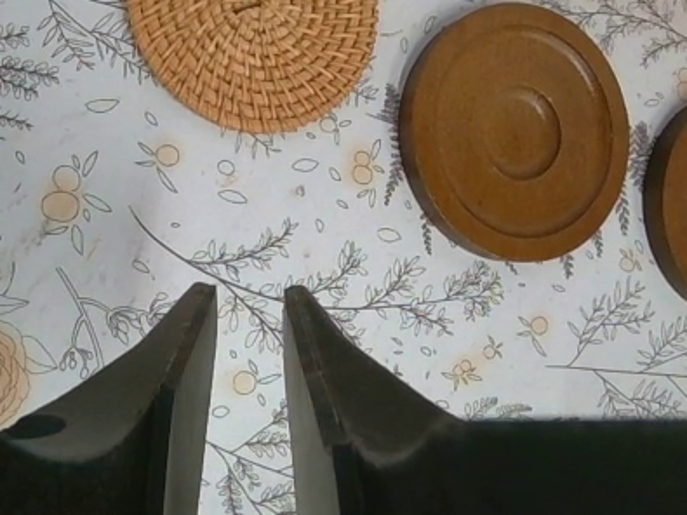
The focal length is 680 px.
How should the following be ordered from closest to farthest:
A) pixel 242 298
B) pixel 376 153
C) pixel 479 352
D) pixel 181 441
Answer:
pixel 181 441 → pixel 242 298 → pixel 376 153 → pixel 479 352

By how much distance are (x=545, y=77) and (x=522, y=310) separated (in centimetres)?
10.1

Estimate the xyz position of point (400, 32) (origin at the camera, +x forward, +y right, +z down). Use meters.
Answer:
(0.277, 0.023, -0.093)

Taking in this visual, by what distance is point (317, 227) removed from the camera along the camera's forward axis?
26.5cm

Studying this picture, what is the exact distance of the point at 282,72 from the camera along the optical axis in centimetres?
25.0

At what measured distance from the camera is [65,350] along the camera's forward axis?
228mm

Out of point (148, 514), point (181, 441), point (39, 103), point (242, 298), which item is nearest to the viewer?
point (148, 514)

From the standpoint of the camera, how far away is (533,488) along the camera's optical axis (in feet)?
0.113

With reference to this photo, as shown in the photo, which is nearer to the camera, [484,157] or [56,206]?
[56,206]

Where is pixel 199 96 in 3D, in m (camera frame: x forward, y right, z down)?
(0.237, -0.052, -0.058)

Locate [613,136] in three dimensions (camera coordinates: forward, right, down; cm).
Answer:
(30.8, 11.8, -5.4)

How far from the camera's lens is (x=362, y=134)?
27.1cm

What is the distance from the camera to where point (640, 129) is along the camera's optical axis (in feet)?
1.082

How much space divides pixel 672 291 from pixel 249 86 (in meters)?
0.225

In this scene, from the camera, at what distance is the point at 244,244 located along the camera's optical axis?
253 mm

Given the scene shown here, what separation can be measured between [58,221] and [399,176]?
134mm

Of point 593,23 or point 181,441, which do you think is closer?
point 181,441

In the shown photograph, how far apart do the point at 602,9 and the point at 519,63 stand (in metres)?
0.063

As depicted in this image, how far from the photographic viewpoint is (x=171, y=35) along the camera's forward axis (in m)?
0.232

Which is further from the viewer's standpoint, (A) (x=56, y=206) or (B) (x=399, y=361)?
(B) (x=399, y=361)

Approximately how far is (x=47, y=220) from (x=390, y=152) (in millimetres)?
135

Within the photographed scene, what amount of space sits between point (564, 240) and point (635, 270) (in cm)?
5.3

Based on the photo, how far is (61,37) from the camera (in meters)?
0.223
